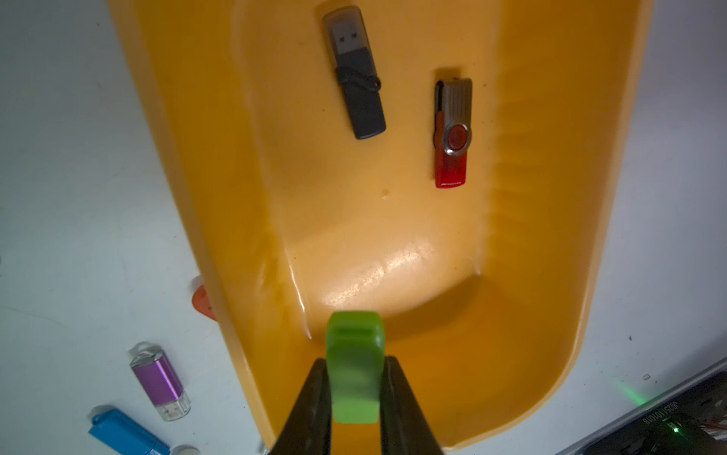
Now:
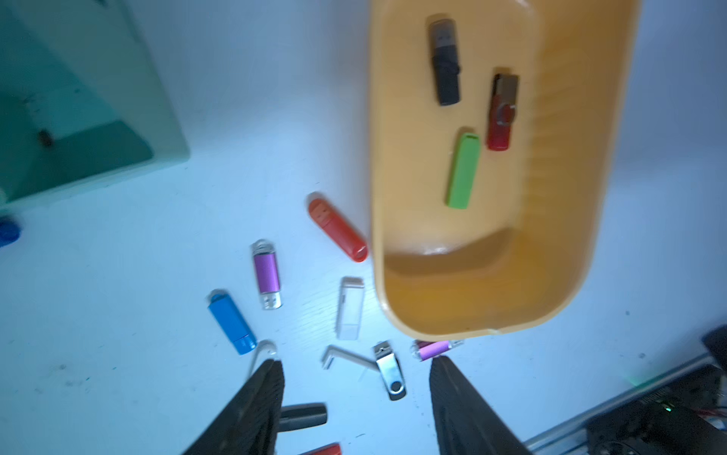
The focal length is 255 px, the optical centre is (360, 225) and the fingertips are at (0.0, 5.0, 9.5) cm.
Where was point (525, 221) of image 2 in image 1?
[497, 269]
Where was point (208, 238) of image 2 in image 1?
[65, 353]
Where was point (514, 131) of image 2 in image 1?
[471, 159]
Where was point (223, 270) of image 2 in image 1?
[100, 384]
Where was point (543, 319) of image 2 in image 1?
[522, 418]
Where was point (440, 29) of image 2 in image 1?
[339, 24]
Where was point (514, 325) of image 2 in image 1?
[477, 434]
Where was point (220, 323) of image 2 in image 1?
[112, 446]
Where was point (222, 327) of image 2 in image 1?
[114, 449]
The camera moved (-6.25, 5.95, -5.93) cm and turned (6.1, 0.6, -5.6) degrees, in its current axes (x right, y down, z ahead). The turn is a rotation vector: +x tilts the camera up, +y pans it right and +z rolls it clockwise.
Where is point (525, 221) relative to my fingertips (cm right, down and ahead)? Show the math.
Same point in image 1: (497, 269)
Lens distortion: small
Corrected for the turn = (497, 269) rotated by (-6.1, -0.6, 5.6) degrees = (491, 311)
Disparity in y = 311 - 221 = 90 px
Pixels from centre = 311 - 225 = 86 px
Depth = (focal length * move down - pixels from centre * move ahead) / disparity = (255 * 5.95 - 86 * (-5.93)) / 90 = (1517.25 - (-509.98)) / 90 = 2027.23 / 90 = 22.5 cm
Right of the camera = (x - centre x) * depth / focal length = (525 - 360) * 22.5 / 255 = 14.6 cm
Down from the camera = (y - centre y) * depth / focal length = (221 - 225) * 22.5 / 255 = -0.4 cm
From the fingertips = (right, down, depth) - fingertips = (14.6, -0.4, 22.5) - (0.0, 5.0, 9.5) = (14.6, -5.4, 13.0) cm
Between the fingers? no
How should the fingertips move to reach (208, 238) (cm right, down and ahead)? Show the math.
Same point in image 1: (65, 353)
Lens distortion: small
Corrected for the turn = (65, 353) rotated by (-6.1, -0.6, 5.6) degrees = (28, 358)
Disparity in x = 28 - 208 = -180 px
Pixels from centre = 28 - 360 = -332 px
Depth = (focal length * move right - pixels from centre * move ahead) / disparity = (255 * (-6.25) - (-332) * (-5.93)) / (-180) = (-1593.75 - 1968.76) / (-180) = -3562.51 / (-180) = 19.8 cm
Right of the camera = (x - centre x) * depth / focal length = (208 - 360) * 19.8 / 255 = -11.8 cm
Down from the camera = (y - centre y) * depth / focal length = (238 - 225) * 19.8 / 255 = 1.0 cm
From the fingertips = (right, down, depth) - fingertips = (-11.8, 1.0, 19.8) - (0.0, 5.0, 9.5) = (-11.8, -4.0, 10.3) cm
Between the fingers? no
